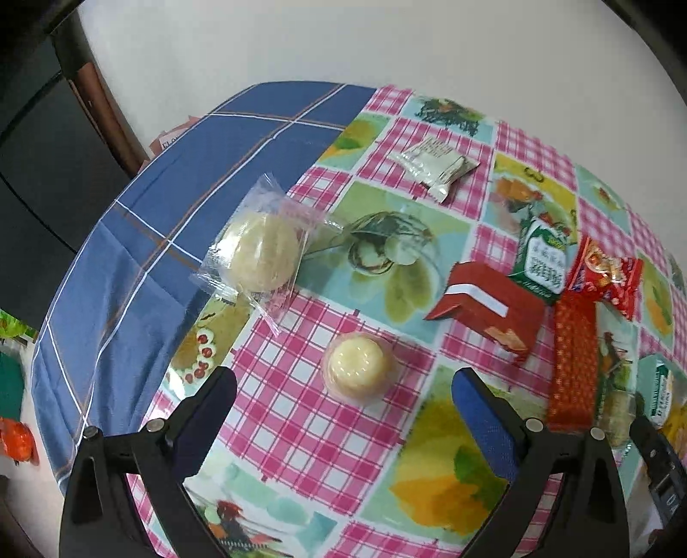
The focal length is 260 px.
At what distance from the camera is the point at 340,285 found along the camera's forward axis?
0.626ft

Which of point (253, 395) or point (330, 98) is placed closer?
point (253, 395)

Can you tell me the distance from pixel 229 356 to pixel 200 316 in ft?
0.14

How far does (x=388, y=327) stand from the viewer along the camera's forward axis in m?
0.17

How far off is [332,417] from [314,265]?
0.11 meters

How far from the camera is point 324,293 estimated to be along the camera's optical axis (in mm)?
189

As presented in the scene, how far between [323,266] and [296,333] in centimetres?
5.5

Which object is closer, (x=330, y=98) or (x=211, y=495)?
(x=211, y=495)

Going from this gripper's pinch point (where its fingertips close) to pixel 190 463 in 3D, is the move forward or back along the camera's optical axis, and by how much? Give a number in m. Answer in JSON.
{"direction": "back", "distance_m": 0.070}

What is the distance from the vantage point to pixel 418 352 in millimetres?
167

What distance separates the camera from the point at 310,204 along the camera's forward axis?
22.6cm

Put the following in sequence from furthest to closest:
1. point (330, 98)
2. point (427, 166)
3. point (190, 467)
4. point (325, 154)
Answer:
point (330, 98), point (325, 154), point (427, 166), point (190, 467)

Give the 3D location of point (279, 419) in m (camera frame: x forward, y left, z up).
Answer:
(0.154, 0.041, -0.080)

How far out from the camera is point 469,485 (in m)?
0.13

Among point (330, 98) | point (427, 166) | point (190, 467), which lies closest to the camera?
point (190, 467)

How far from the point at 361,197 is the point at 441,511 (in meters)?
0.26

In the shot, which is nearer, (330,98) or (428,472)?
(428,472)

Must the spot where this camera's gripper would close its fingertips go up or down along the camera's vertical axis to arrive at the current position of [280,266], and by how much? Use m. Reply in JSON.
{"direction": "up", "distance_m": 0.053}

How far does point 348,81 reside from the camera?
34.0 centimetres

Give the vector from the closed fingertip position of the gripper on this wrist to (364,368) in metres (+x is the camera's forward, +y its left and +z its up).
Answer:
(0.001, -0.012, -0.003)

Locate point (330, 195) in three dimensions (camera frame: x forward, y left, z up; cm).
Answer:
(22.8, 1.1, 9.0)

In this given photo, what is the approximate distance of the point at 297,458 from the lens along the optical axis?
0.468ft

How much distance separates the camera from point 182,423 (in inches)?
2.55

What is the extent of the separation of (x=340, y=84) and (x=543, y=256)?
1.350 ft

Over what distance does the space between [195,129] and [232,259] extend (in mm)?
354

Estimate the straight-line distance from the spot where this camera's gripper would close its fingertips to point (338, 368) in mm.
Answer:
5

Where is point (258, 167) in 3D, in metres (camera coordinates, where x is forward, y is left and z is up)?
(0.258, 0.093, 0.141)
